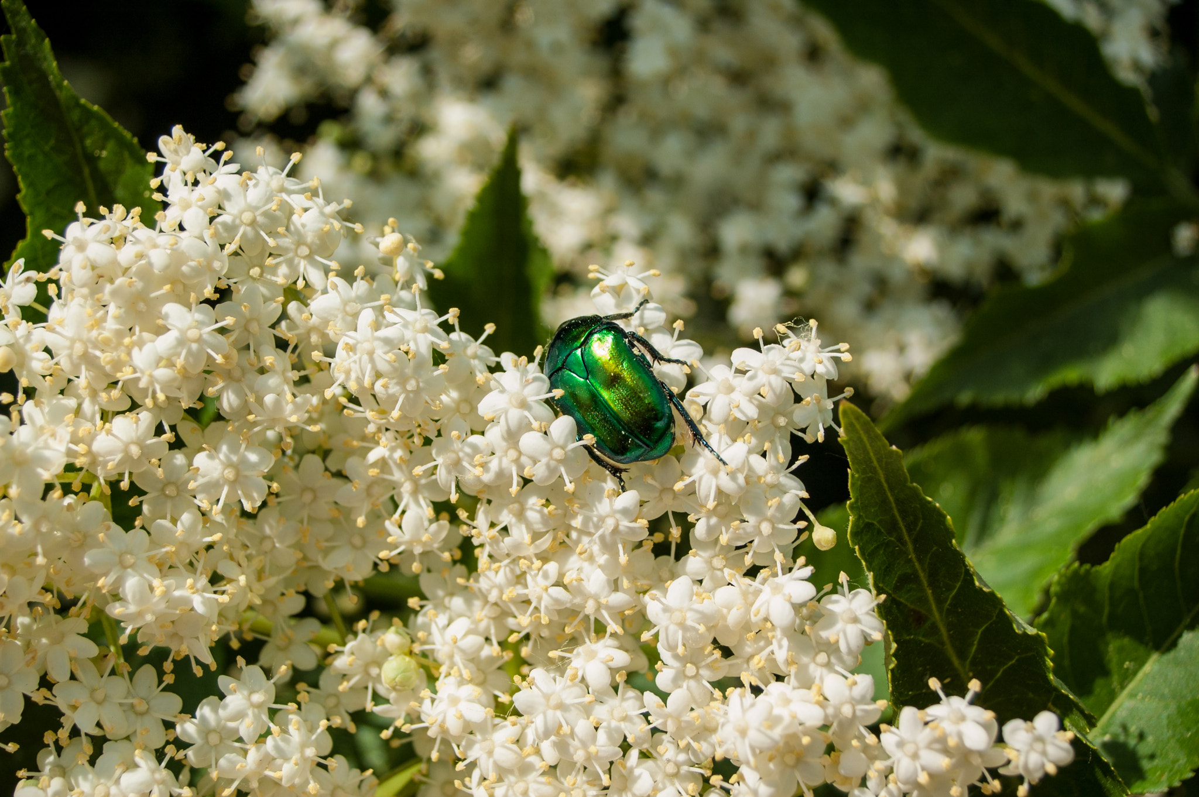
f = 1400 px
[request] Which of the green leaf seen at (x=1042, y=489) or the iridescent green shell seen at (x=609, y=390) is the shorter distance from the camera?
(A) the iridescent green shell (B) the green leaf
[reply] (A) the iridescent green shell
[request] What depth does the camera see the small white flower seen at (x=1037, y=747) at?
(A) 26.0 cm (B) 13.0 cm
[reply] (B) 13.0 cm
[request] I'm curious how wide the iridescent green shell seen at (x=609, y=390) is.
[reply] 1.0 cm.
